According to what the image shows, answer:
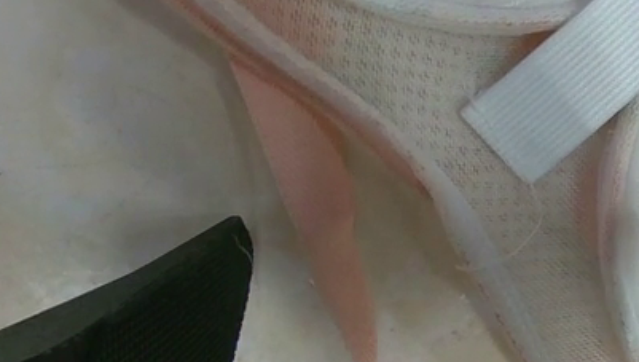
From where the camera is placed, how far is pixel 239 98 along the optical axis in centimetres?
15.4

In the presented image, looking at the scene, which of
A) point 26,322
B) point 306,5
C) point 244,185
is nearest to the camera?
point 26,322

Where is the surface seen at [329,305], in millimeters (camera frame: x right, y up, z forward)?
(3, -29, 166)

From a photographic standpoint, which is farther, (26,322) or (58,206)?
(58,206)

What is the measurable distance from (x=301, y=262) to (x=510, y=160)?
54mm

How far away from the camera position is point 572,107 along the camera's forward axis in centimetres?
13.9

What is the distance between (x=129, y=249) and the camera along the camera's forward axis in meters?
0.160

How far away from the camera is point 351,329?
0.167 m

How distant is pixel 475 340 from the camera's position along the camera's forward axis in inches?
6.80

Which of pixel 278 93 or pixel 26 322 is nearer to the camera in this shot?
pixel 26 322

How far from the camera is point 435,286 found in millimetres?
168

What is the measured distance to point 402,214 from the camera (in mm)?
163

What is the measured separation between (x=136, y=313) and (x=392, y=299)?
79mm

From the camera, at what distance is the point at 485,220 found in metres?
0.148

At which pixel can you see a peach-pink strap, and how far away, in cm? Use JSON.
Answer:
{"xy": [314, 196], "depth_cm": 15.5}

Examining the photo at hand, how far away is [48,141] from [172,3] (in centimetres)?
3.9

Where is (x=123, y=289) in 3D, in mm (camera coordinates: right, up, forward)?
(-28, -16, 110)
